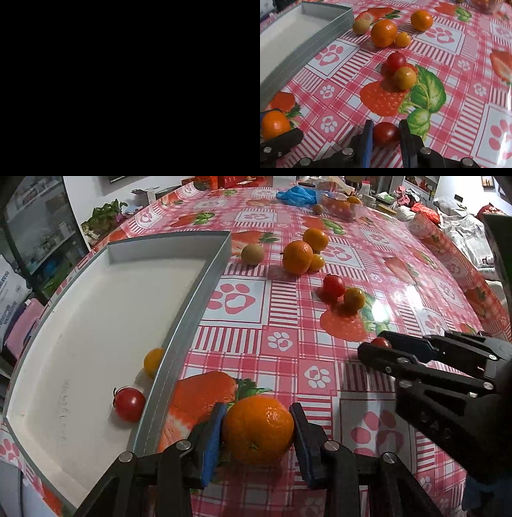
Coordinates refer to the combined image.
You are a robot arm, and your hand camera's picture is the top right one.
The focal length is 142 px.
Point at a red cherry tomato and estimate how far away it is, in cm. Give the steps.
Pixel: (385, 132)
Endpoints: (386, 121), (386, 146)
Size in pixels = 146 - 121 = 25 px
Actual size ≈ 2.1 cm
Depth = focal length × actual size / size in pixels = 142 × 2.1 / 25 = 11.9 cm
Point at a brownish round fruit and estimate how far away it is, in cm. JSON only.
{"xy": [361, 25], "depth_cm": 19.8}
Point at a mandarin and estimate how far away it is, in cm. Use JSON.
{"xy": [384, 33], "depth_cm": 16.7}
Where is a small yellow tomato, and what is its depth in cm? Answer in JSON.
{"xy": [403, 39], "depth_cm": 17.9}
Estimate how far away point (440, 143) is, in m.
0.117
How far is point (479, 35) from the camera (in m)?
0.203
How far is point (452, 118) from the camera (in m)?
0.129
